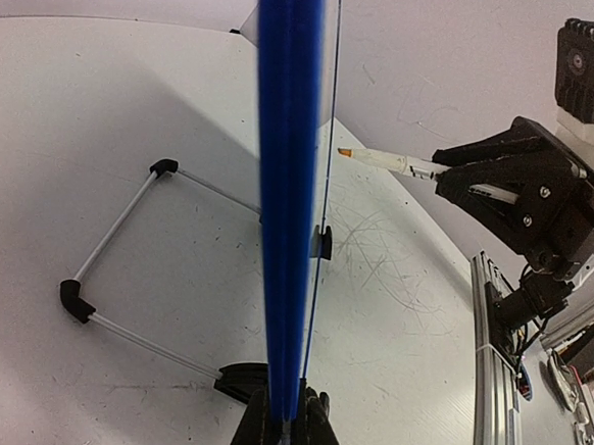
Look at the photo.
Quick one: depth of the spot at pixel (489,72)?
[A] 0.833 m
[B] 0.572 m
[B]
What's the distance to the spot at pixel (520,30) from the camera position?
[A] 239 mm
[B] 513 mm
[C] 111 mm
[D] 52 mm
[B]
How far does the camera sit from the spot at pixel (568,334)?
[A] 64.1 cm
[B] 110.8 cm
[A]
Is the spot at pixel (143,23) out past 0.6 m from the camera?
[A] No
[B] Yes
[A]
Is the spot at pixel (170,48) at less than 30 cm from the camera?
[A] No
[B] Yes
[A]
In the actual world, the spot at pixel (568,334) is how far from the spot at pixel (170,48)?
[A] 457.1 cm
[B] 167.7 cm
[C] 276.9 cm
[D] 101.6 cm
[D]
